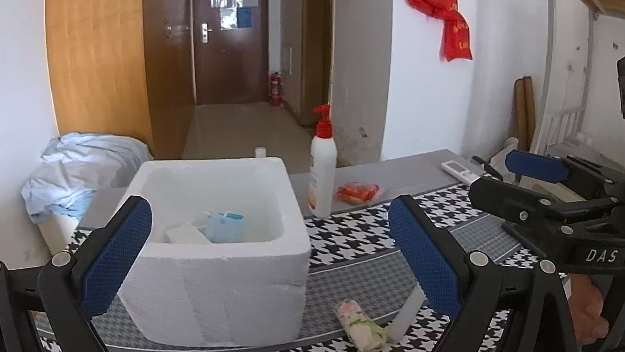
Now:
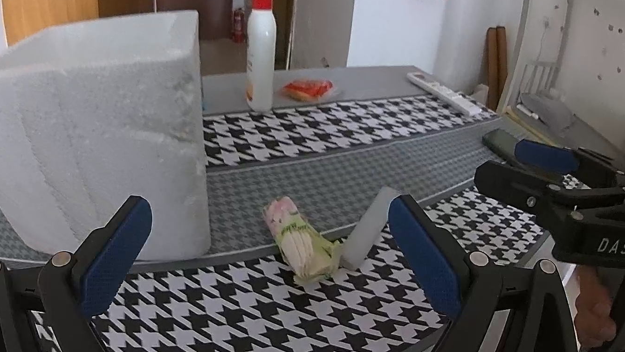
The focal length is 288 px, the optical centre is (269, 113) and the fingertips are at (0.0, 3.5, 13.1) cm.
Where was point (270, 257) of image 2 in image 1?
[339, 338]
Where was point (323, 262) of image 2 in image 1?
[377, 341]
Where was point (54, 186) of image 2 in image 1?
[198, 312]
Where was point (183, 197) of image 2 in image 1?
[292, 313]
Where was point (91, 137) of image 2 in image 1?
[238, 289]
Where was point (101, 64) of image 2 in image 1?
[254, 255]
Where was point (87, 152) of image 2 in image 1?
[233, 296]
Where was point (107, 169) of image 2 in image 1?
[245, 303]
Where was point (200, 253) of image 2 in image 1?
[292, 339]
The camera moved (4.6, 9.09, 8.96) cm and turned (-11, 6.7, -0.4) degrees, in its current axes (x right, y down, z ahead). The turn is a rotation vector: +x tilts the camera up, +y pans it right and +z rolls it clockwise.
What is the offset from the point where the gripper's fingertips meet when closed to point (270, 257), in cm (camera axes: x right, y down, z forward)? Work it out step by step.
Same point in image 1: (339, 338)
Lens distortion: too large to triangulate
Depth: about 21.0 cm
Right of the camera: about 0.1 cm
Down from the camera: about 11.5 cm
Offset = (right, down, depth) - fingertips = (0.1, 11.5, 21.0) - (0.0, 3.5, 13.1) = (0.1, 8.0, 7.9) cm
Between the fingers? no
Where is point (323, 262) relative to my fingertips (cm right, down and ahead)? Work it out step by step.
Same point in image 1: (377, 341)
Lens distortion: too large to triangulate
Depth: about 17.2 cm
Right of the camera: about 3.6 cm
Down from the camera: about 9.9 cm
Offset = (right, down, depth) - fingertips = (3.6, 9.9, 17.2) - (0.0, 3.5, 13.1) = (3.6, 6.4, 4.1) cm
Between the fingers? no
